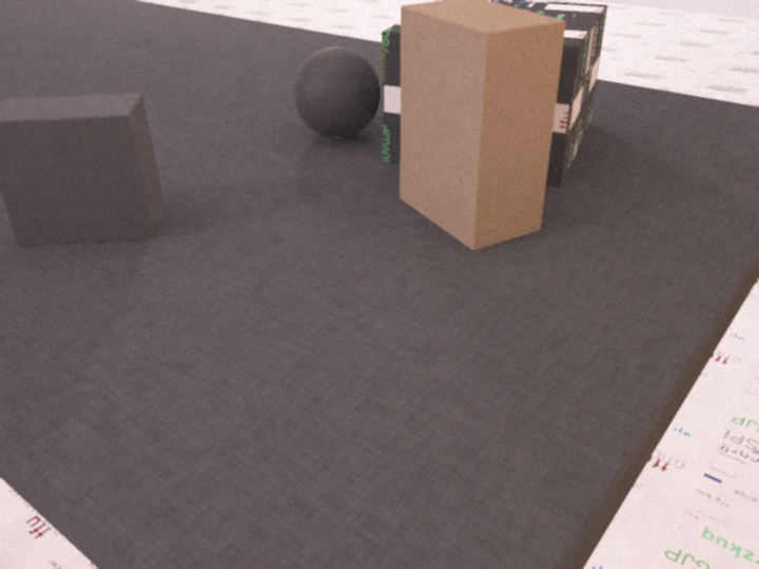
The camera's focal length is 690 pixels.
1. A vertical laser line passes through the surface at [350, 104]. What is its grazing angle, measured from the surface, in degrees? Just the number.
1
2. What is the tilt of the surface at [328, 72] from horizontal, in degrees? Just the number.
47
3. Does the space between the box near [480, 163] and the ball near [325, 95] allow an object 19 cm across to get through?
No
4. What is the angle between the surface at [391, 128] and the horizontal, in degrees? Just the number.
90
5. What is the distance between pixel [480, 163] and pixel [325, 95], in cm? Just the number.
18
